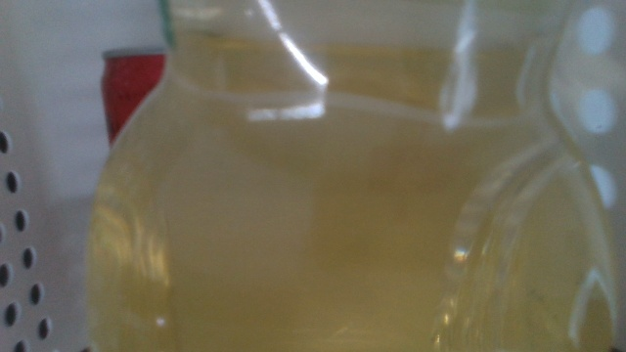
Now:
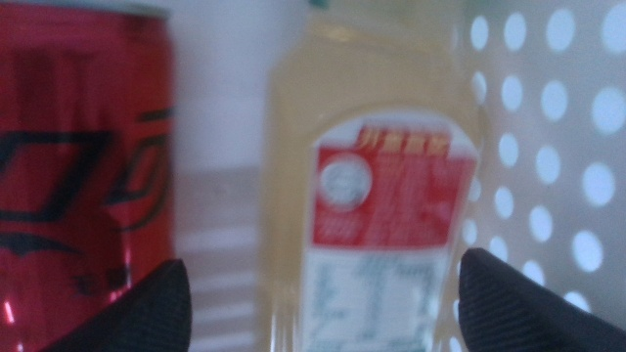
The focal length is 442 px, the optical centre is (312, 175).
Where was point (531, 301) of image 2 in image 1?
on the gripper
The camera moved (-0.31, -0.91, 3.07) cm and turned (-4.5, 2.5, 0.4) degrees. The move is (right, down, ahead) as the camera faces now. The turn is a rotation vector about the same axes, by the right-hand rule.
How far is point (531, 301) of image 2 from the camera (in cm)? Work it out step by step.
In image 1: it moves with the camera, so can't triangulate
Depth ≈ 8.9 cm
